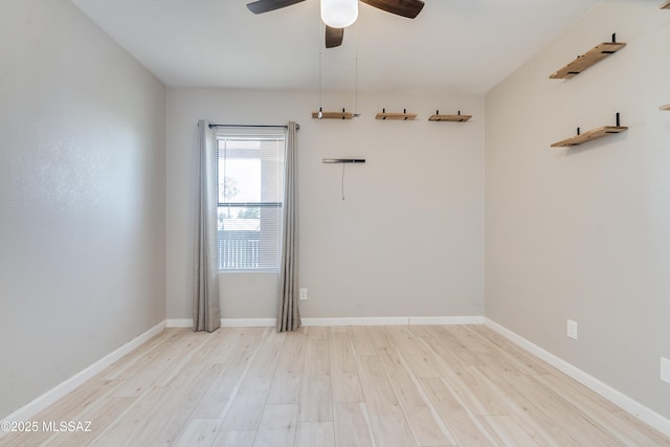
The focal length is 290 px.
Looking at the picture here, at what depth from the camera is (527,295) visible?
2658 millimetres

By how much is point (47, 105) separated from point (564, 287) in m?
3.85

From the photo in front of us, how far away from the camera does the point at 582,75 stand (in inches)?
83.4

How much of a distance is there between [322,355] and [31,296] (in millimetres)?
2019

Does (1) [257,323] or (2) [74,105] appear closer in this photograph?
(2) [74,105]

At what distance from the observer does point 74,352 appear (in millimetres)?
2000

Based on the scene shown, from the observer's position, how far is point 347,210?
129 inches

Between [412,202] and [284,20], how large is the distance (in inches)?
84.9

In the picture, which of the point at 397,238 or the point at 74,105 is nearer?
the point at 74,105

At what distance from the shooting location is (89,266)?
6.97ft

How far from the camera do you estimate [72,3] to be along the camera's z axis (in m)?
1.97

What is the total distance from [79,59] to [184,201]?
149cm

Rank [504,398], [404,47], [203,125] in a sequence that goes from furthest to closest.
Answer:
[203,125] > [404,47] > [504,398]

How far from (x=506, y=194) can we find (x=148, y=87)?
378cm

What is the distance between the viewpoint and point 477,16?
207cm

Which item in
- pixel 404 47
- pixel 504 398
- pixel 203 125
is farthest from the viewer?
pixel 203 125

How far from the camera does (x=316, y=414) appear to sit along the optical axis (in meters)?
1.74

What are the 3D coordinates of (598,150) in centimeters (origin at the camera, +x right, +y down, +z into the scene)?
(183, -51, 200)

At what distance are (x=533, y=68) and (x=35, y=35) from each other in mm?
3706

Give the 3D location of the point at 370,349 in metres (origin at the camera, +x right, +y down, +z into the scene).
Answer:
(0.33, 1.17, 2.67)

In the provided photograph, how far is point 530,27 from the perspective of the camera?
220cm

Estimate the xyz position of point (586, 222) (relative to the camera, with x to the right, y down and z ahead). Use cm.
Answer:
(183, -1, 208)
